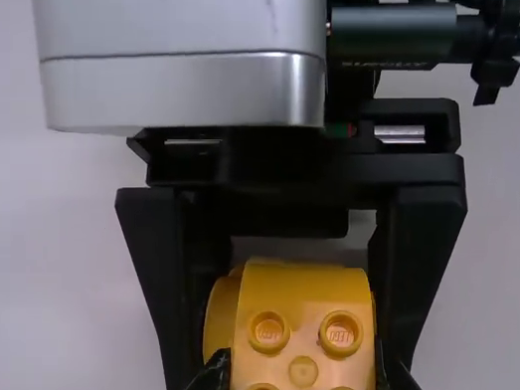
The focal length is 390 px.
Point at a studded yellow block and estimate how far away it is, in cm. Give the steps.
Location: (294, 322)
Edges: (232, 367), (374, 360)
Size in pixels = √((374 - 232)² + (367 - 360)²) = 142 px
True size ≈ 3.2 cm
Depth = focal length · true size / size in pixels = 390 · 3.2 / 142 = 8.8 cm
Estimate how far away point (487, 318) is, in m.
0.156
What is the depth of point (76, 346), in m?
0.155
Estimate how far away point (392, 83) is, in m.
0.248
